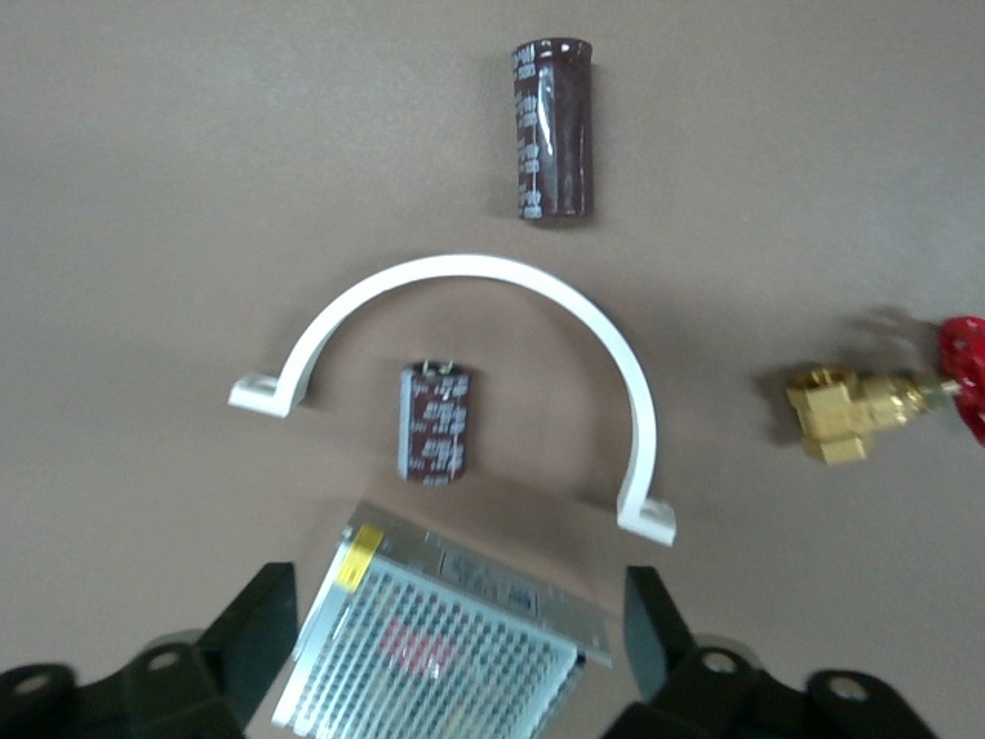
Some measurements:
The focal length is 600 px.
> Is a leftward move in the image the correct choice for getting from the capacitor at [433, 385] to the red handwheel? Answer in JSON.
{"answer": "no"}
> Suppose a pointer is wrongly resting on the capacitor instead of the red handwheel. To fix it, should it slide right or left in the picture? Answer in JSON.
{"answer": "right"}
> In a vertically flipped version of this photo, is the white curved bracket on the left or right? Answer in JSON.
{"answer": "left"}
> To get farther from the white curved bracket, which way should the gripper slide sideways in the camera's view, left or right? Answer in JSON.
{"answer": "right"}
